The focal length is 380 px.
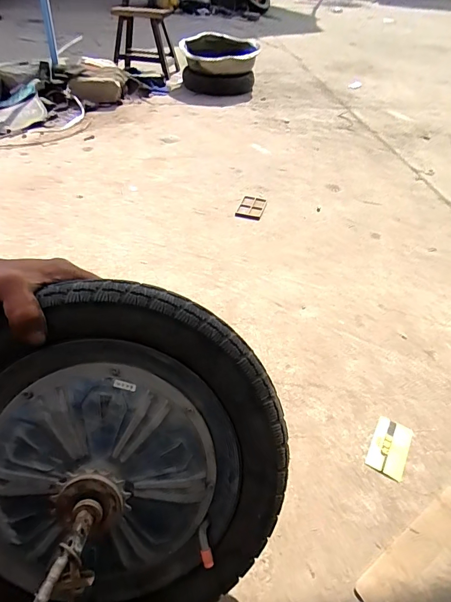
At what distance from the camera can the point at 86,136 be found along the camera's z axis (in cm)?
116.4

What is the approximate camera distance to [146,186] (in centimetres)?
96.9

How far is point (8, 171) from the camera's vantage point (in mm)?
989

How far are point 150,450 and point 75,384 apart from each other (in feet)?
0.29

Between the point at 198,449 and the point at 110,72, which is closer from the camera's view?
the point at 198,449

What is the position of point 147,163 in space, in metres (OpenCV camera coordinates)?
(-0.218, -0.381, 1.042)

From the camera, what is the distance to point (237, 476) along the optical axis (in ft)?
1.19

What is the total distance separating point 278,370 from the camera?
0.62 meters

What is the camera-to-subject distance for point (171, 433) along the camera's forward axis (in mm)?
335

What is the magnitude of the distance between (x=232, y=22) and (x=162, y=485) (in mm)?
2812

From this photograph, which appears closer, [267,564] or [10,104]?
[267,564]

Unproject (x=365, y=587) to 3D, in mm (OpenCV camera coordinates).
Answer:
(158, 324, 425)

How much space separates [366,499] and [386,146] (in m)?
1.10

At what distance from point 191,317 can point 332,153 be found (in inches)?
40.48

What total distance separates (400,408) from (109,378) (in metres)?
0.46

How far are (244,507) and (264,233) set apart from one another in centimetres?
63.2

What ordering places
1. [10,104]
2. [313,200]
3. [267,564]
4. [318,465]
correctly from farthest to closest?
[10,104], [313,200], [318,465], [267,564]

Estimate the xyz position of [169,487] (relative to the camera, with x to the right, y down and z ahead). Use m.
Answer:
(-0.051, 0.168, 0.338)

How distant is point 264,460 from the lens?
0.35m

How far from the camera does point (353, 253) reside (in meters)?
0.82

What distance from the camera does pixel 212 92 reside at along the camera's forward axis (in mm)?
1504

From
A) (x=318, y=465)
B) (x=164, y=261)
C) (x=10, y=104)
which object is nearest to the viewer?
(x=318, y=465)

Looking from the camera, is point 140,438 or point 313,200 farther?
point 313,200
